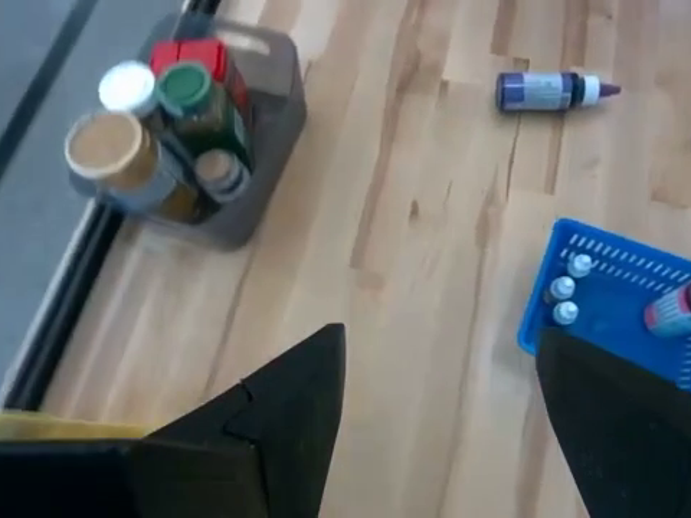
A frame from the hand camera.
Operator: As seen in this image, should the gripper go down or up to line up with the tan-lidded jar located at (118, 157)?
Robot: up
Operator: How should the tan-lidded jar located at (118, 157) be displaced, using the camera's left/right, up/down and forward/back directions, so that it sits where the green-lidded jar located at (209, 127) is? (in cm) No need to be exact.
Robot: 5 centimetres to the right; 3 centimetres up; 4 centimetres forward
